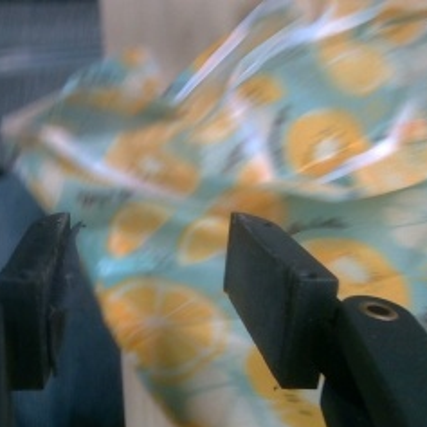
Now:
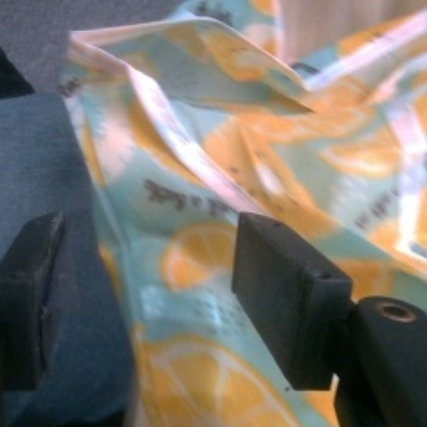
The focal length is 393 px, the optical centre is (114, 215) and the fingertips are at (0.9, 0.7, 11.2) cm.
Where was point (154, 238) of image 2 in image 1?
[99, 230]
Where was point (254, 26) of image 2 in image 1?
[133, 73]
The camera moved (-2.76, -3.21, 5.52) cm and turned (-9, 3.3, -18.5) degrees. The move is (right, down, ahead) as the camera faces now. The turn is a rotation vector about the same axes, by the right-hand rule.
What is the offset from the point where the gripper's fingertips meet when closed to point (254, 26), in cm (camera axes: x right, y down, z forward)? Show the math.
Match in image 1: (133, 73)
Lens distortion: small
Corrected for the turn = (133, 73) rotated by (9, -3.3, 18.5) degrees = (169, 11)
Parallax in x = 169 - 254 = -85 px
Pixels from centre = 169 - 114 = 55 px
Depth = (focal length · move right - pixels from centre · move ahead) / parallax = (393 · (-2.76) - 55 · 5.52) / (-85) = (-1084.68 - 303.6) / (-85) = -1388.28 / (-85) = 16.3 cm
Right of the camera = (x - centre x) · depth / focal length = (254 - 114) · 16.3 / 393 = 5.8 cm
Down from the camera = (y - centre y) · depth / focal length = (26 - 215) · 16.3 / 393 = -7.8 cm
Offset = (right, down, depth) - fingertips = (5.8, -7.8, 16.3) - (0.9, 0.7, 11.2) = (4.9, -8.5, 5.1) cm
If I closed now, would that point be between the fingertips? no
